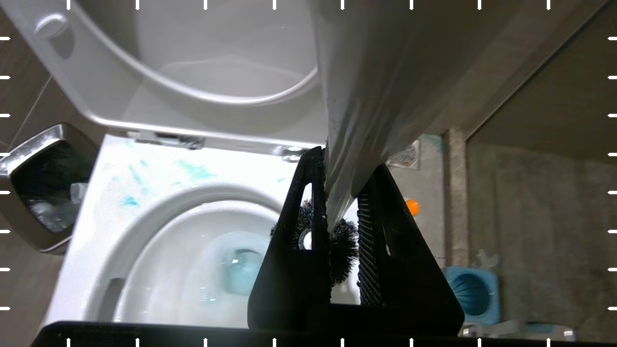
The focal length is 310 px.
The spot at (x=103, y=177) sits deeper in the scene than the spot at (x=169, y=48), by 116 mm.
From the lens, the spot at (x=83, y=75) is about 334 mm away.
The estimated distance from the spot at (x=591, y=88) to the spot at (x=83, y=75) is 872 mm.
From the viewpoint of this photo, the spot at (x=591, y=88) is 626 mm away.
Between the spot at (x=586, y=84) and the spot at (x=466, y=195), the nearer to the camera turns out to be the spot at (x=586, y=84).
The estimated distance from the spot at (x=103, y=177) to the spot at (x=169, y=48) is 226 mm.
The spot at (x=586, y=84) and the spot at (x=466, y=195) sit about 347 mm from each other.
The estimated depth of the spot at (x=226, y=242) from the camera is 544 mm.
